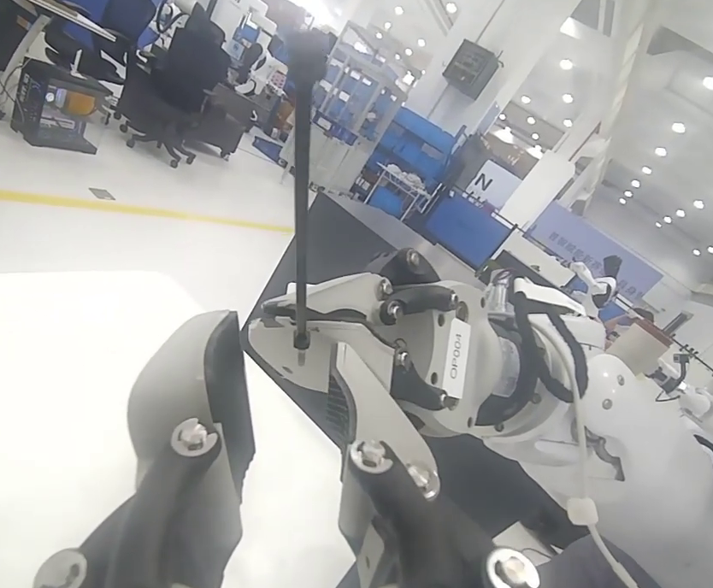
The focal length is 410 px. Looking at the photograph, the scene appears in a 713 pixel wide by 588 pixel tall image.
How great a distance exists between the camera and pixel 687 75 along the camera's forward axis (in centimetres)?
648.4

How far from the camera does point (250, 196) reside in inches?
163.27

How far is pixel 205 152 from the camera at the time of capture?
14.841 feet

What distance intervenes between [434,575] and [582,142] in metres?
8.007

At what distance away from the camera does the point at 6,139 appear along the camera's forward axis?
224.4cm

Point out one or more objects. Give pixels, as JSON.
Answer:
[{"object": "zip tie", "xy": [302, 190]}]

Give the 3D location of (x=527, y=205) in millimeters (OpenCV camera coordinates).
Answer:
(2586, -1319, 6876)

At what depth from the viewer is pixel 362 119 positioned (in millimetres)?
6279

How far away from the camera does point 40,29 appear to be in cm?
238.1

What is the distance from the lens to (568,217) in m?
6.643

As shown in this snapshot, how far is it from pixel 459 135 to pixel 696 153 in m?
3.508

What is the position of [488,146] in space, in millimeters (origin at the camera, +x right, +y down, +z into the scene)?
(2002, -2239, 6976)

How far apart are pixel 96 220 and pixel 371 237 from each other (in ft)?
6.278

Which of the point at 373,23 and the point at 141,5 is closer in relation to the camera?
the point at 141,5

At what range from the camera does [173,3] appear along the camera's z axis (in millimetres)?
4053

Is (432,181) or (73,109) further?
(432,181)

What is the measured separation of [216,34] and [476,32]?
13.838 feet

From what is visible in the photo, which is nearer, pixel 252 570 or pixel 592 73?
pixel 252 570
